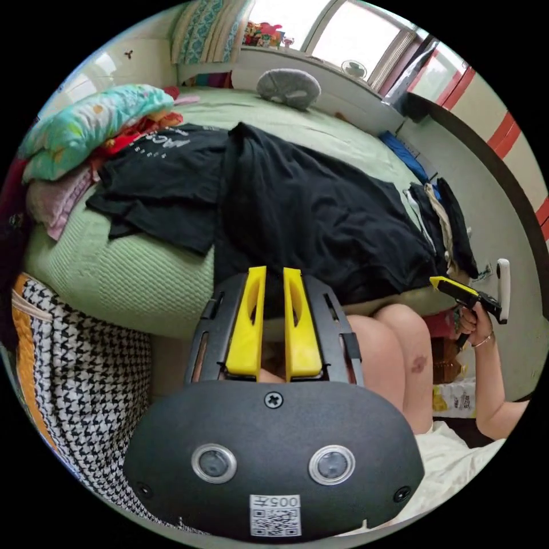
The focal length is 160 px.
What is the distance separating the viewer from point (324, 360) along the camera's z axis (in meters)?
0.064

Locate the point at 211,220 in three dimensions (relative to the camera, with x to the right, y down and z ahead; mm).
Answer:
(-96, -87, 220)

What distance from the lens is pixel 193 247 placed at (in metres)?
0.194

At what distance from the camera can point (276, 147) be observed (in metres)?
0.279

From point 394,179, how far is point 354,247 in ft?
2.058

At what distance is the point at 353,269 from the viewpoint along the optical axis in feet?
0.854

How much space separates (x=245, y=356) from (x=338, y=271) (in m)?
0.224

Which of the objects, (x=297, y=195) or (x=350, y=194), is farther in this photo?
(x=350, y=194)

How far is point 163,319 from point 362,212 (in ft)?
1.460

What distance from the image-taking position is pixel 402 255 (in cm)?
29.9

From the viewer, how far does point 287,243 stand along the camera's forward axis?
0.769ft

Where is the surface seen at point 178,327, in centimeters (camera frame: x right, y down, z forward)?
(-14.3, 7.2, 20.4)

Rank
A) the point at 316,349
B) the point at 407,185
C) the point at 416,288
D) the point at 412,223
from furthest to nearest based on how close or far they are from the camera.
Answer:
the point at 407,185 → the point at 412,223 → the point at 416,288 → the point at 316,349

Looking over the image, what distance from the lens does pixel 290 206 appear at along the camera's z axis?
0.834ft

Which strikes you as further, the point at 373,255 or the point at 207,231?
the point at 373,255

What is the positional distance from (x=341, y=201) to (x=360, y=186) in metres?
0.137

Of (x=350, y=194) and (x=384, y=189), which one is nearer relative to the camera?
(x=350, y=194)

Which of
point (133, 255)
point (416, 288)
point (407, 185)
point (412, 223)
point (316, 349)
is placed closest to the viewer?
point (316, 349)

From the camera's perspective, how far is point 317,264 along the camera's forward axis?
243mm

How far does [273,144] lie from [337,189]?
0.174m

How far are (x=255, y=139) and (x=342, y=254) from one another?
0.896 ft

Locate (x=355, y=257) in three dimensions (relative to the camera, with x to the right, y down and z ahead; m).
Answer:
(0.144, -0.039, 0.268)

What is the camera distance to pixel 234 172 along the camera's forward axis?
0.777 feet
